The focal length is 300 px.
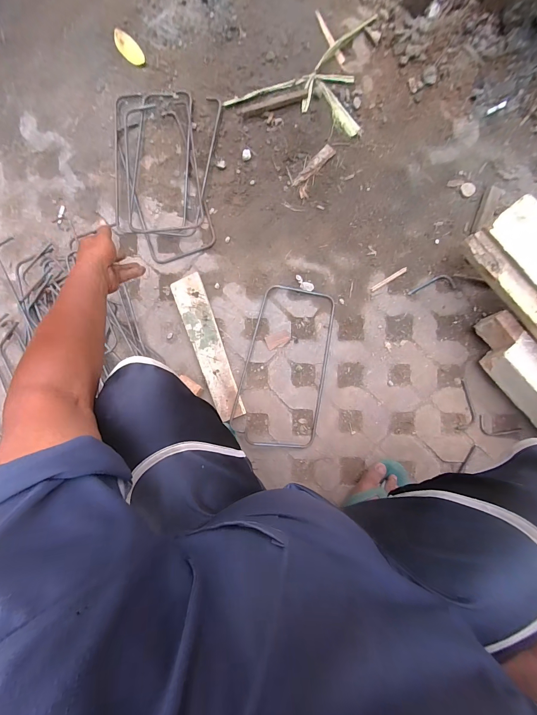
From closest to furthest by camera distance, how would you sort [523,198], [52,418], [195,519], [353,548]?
[52,418], [353,548], [195,519], [523,198]

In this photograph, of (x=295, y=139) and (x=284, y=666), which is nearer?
(x=284, y=666)

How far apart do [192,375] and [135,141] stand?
582 millimetres

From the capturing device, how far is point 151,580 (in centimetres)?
18.4

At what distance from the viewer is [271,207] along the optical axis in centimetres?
74.3

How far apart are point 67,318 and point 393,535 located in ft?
1.571

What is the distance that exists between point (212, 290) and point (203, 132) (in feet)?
1.247

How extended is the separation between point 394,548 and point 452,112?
892 millimetres

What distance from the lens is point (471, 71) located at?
72.4cm

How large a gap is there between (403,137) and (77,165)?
776 mm

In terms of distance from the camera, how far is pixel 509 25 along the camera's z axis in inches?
27.63

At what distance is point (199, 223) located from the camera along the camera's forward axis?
29.28 inches

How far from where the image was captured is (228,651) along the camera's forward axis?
0.165 m

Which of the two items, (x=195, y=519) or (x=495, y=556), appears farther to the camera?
(x=195, y=519)

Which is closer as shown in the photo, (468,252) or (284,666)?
(284,666)

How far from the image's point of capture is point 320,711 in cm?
14.7

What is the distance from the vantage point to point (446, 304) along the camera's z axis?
69.8 cm

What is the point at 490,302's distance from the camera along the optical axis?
67.6 centimetres

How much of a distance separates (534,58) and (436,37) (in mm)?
202

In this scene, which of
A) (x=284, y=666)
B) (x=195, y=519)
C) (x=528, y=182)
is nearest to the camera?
(x=284, y=666)

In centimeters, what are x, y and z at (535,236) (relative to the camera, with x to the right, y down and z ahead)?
(44.8, -19.9, 55.0)

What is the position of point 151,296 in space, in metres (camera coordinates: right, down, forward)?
(-0.289, -0.143, 0.734)

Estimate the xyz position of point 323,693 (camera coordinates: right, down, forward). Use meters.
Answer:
(0.031, 0.191, 0.156)
